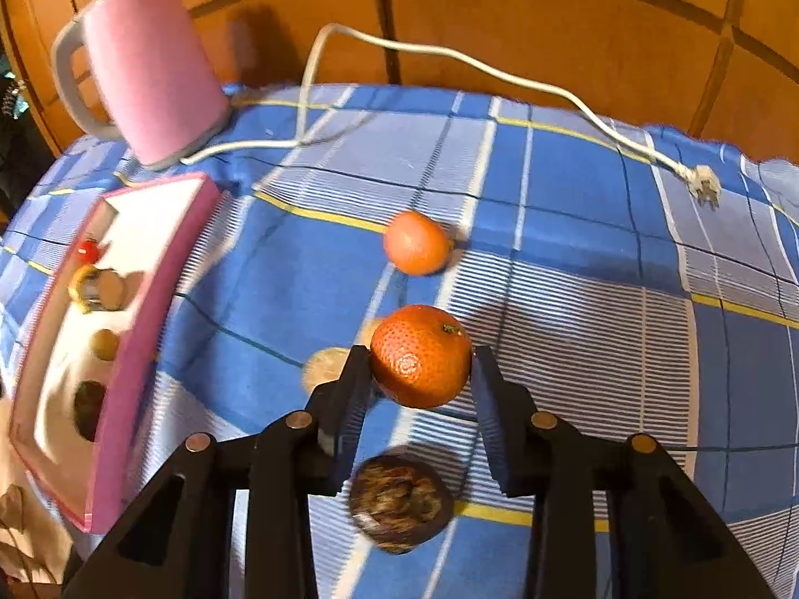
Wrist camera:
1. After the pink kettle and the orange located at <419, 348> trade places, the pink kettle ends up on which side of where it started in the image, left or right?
right
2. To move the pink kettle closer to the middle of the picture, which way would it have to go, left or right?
right
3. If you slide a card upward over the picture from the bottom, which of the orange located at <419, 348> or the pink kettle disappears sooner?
the orange
